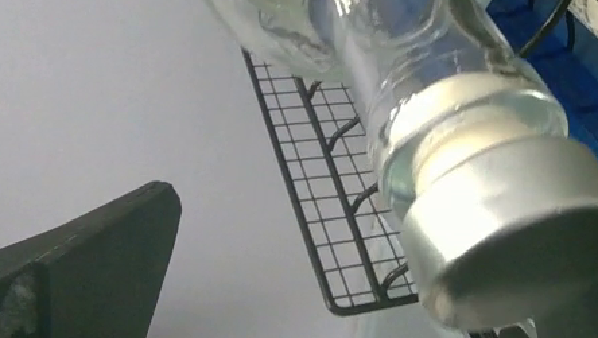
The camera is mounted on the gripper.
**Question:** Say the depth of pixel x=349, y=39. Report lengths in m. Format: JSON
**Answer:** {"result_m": 0.112}

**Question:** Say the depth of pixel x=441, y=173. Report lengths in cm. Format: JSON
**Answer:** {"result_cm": 8.6}

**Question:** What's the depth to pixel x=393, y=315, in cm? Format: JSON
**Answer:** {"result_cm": 53.4}

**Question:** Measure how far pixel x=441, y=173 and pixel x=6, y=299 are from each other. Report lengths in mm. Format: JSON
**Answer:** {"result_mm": 63}

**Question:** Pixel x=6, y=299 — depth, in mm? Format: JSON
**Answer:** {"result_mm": 86}

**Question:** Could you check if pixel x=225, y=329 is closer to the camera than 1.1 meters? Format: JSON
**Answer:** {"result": true}

